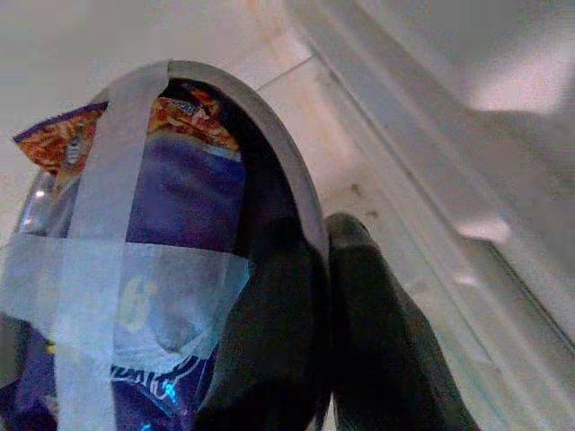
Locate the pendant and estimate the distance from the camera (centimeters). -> I don't see the pendant anywhere in the frame.
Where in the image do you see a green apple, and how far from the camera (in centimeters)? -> This image doesn't seem to have a green apple in it.
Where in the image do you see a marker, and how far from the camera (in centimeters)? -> This image doesn't seem to have a marker in it.
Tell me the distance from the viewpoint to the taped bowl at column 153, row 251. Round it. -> approx. 10 cm
